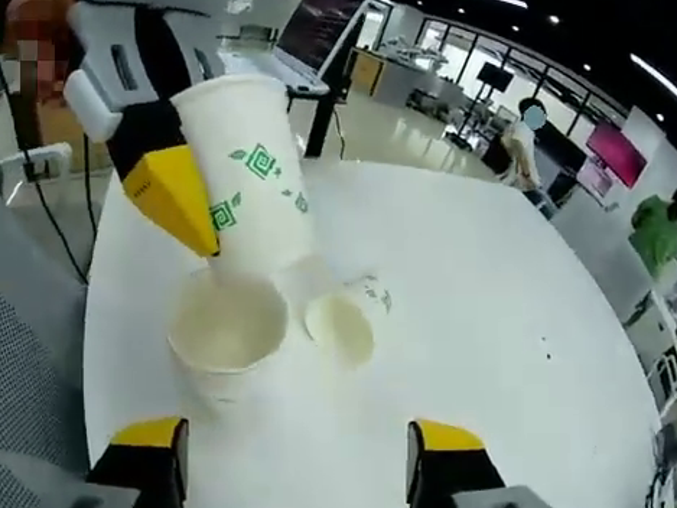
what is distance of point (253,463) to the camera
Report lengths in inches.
7.4

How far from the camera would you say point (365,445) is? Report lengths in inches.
9.1

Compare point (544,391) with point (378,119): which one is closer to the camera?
point (544,391)

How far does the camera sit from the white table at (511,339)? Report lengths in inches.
15.4

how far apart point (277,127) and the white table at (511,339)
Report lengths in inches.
17.1

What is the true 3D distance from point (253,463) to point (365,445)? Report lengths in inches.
3.9

